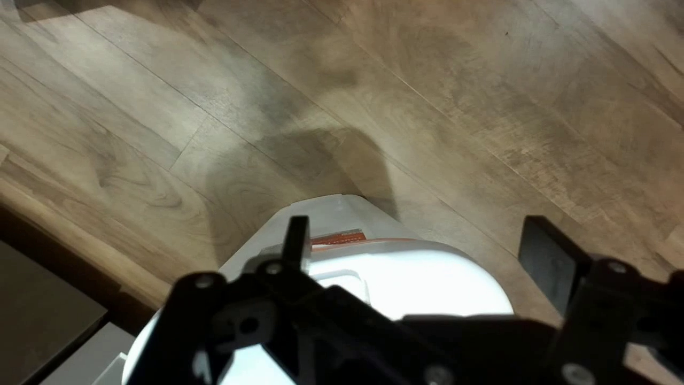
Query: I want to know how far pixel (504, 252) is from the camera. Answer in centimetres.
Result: 91.6 centimetres
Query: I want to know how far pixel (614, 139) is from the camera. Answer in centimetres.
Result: 89.6 centimetres
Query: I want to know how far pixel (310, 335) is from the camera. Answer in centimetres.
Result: 9.3 centimetres
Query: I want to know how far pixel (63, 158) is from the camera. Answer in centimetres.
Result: 81.2 centimetres
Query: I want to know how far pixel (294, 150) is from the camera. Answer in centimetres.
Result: 84.8 centimetres
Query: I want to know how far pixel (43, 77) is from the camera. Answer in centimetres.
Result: 78.8 centimetres
